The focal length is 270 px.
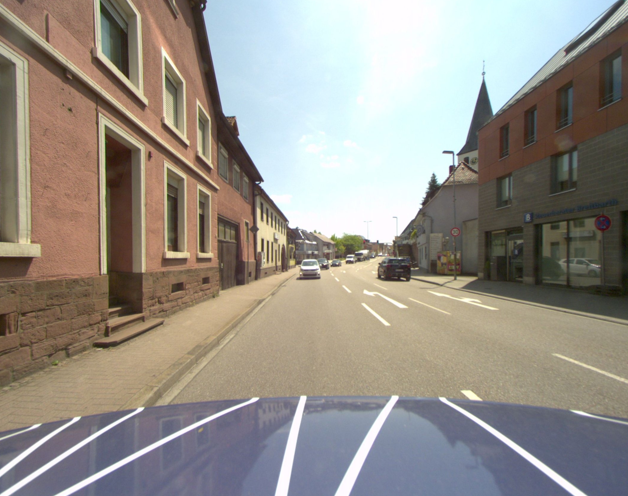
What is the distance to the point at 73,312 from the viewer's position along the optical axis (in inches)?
145

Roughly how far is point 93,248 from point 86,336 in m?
1.35

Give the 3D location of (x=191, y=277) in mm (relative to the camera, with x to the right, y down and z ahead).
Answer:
(-3606, 866, 7748)

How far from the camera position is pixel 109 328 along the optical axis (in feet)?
15.4

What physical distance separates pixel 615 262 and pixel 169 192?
15046mm

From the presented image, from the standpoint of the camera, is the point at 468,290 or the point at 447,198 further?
the point at 447,198

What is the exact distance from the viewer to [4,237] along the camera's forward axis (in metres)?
2.91

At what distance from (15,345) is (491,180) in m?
20.4

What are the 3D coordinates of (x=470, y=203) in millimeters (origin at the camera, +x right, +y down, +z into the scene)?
(13365, -3738, 24201)

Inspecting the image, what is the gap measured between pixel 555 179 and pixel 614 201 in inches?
116

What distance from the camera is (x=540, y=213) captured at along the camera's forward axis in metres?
13.4

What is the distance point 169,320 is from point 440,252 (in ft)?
70.7

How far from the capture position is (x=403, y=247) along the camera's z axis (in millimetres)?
53805

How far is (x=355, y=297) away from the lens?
10.8 metres

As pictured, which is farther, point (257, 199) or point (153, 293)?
point (257, 199)

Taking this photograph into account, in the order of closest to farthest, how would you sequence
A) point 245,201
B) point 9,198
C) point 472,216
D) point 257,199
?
point 9,198
point 245,201
point 257,199
point 472,216

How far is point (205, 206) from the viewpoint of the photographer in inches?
368

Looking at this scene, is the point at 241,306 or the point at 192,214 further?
the point at 241,306

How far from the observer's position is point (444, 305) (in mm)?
8936

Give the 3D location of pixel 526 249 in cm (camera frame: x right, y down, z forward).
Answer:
(1065, 10, 1417)

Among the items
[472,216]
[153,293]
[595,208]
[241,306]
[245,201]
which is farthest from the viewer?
[472,216]

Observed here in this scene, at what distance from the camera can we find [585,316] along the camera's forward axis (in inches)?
289

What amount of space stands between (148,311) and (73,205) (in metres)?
2.61
